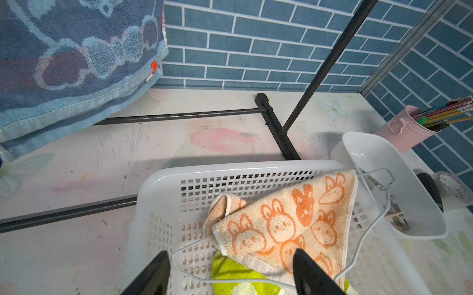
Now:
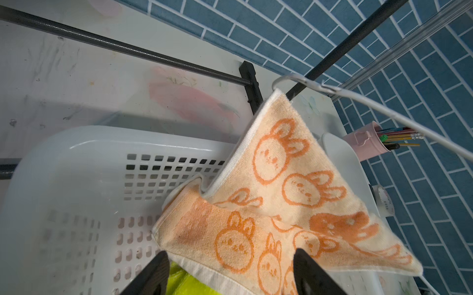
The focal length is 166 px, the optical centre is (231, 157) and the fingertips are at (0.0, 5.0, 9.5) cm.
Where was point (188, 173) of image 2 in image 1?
[218, 188]
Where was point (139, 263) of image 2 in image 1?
[196, 253]
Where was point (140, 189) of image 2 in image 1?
[191, 203]
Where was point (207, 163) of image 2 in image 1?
[228, 179]
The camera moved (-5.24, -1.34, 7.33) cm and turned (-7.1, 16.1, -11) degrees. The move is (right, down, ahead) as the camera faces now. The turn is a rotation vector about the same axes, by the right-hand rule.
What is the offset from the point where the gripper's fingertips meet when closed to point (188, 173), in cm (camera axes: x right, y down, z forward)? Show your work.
In image 1: (218, 188)
Lens distortion: small
Without the rotation = (218, 188) rotated by (7.1, -16.1, 11) degrees = (165, 161)
Disparity in x = 165 - 188 = -23 px
Pixels from centre = 165 - 231 = -66 px
Depth = (focal length * move right - pixels from centre * move ahead) / disparity = (166 * (-5.24) - (-66) * 7.33) / (-23) = (-869.84 - (-483.78)) / (-23) = -386.06 / (-23) = 16.8 cm
Right of the camera = (x - centre x) * depth / focal length = (188 - 231) * 16.8 / 166 = -4.4 cm
Down from the camera = (y - centre y) * depth / focal length = (173 - 157) * 16.8 / 166 = 1.6 cm
Offset = (right, down, depth) - fingertips = (-4.4, 1.6, 16.8) - (0.0, 5.0, 9.5) = (-4.4, -3.4, 7.3) cm
Is that point where the fingertips would close? no
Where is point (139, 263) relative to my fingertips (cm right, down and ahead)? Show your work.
In image 1: (196, 253)
Lens distortion: small
Without the rotation = (196, 253) rotated by (7.1, -16.1, 11) degrees = (129, 223)
Disparity in y = 223 - 263 = -40 px
Pixels from centre = 223 - 157 = 66 px
Depth = (focal length * move down - pixels from centre * move ahead) / disparity = (166 * (-1.34) - 66 * 7.33) / (-40) = (-222.44 - 483.78) / (-40) = -706.22 / (-40) = 17.7 cm
Right of the camera: about -9.9 cm
Down from the camera: about 10.6 cm
Offset = (right, down, depth) - fingertips = (-9.9, 10.6, 17.7) - (0.0, 5.0, 9.5) = (-9.9, 5.6, 8.2) cm
Is that point where the fingertips would close? no
